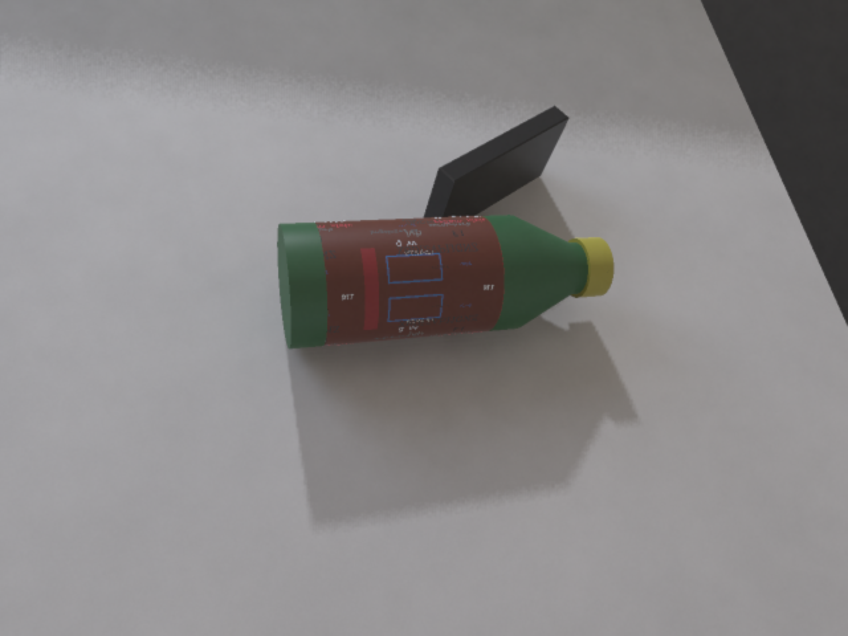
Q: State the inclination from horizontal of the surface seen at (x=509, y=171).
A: 90°
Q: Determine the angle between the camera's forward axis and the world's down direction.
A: 34°
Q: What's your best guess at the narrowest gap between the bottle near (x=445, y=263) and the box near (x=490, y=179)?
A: 1.4 cm
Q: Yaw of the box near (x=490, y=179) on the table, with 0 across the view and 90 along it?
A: 42°
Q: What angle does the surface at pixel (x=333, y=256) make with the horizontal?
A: 9°
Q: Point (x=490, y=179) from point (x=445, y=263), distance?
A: 8.6 cm
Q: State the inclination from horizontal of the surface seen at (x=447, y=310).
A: 67°
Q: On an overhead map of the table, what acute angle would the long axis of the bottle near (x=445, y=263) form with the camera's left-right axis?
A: 12°
